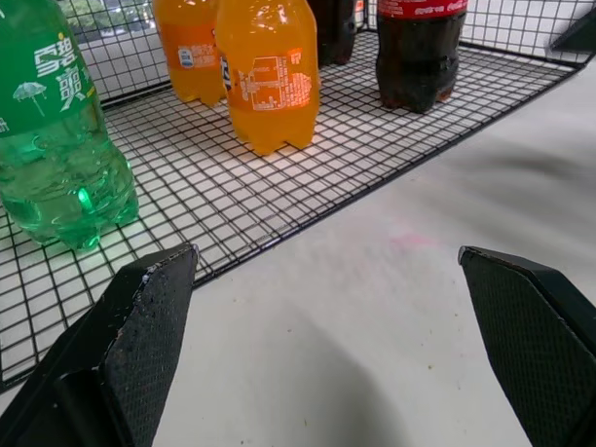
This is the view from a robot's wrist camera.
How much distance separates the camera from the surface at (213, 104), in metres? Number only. 0.352
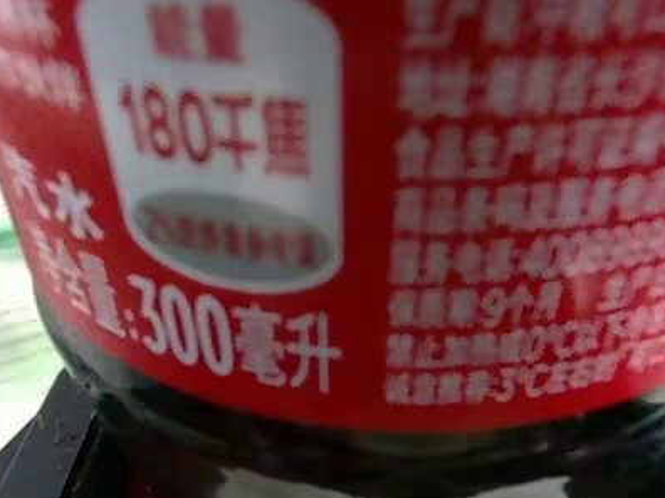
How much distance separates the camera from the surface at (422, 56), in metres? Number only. 0.039
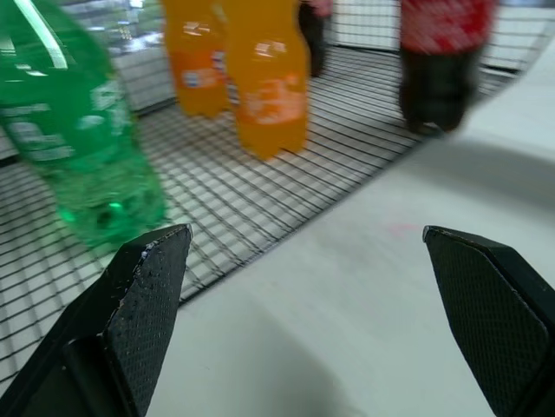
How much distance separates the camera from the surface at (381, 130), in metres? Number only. 0.300
